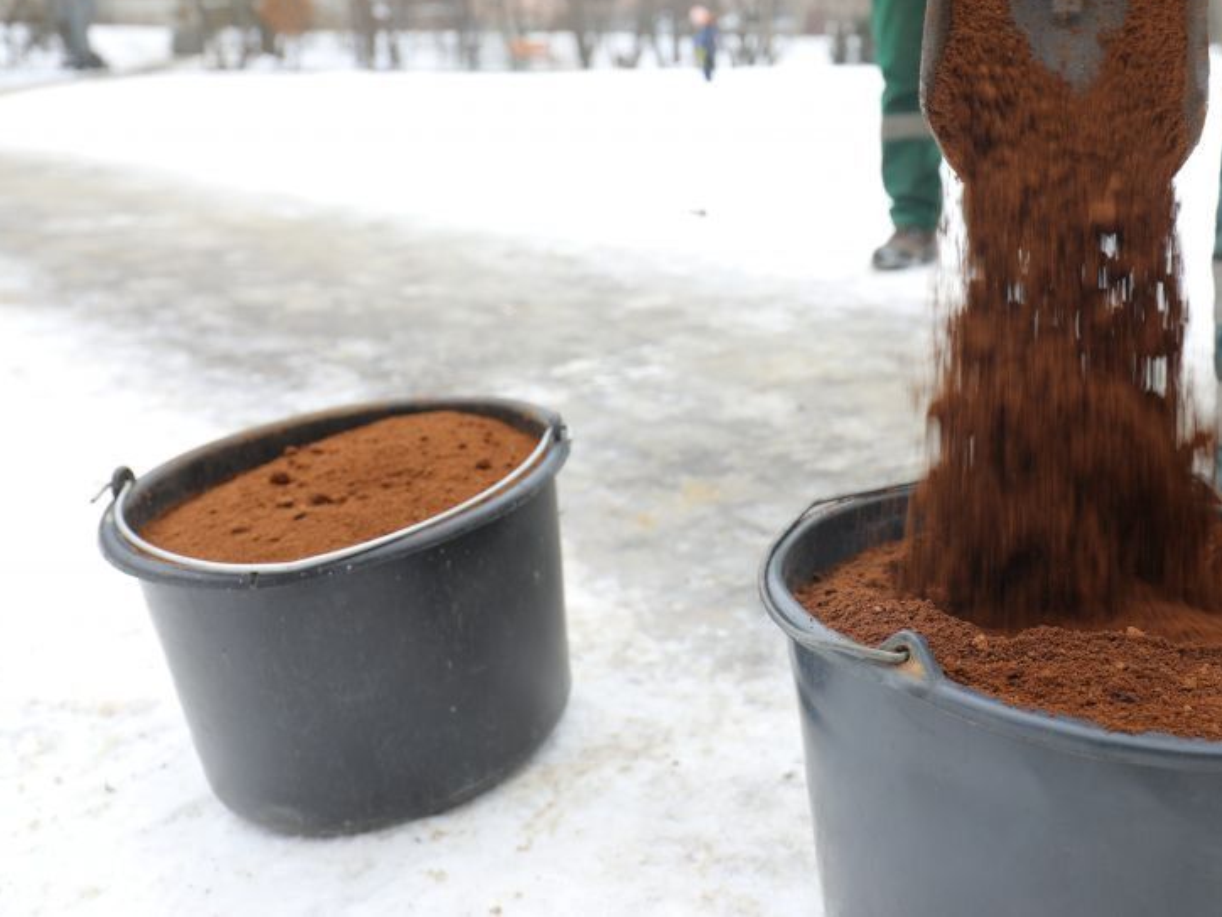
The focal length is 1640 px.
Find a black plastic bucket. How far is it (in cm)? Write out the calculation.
Pixel: (363, 639)
Edges: (171, 669), (562, 608)
Apparent size = sqrt((562 - 171)**2 + (669 - 608)**2) = 396 px
Real size ~ 24.8 cm
Depth = focal length * real size / apparent size = 1640 * 24.8 / 396 = 102.7 cm
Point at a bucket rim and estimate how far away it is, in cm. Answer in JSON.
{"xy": [1087, 737], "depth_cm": 71.8}
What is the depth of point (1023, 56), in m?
1.003
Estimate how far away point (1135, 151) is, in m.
0.952
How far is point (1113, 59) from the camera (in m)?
0.995
